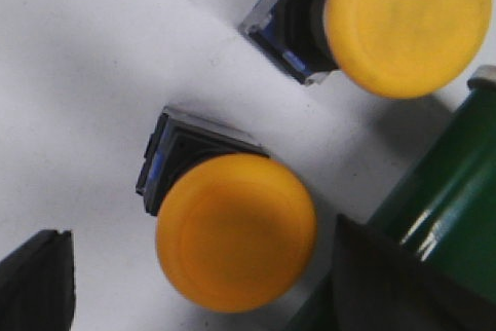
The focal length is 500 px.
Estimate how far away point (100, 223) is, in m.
0.188
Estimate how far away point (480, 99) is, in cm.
13.4
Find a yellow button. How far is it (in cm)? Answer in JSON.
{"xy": [237, 218], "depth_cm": 11.4}
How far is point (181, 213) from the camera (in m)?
0.113
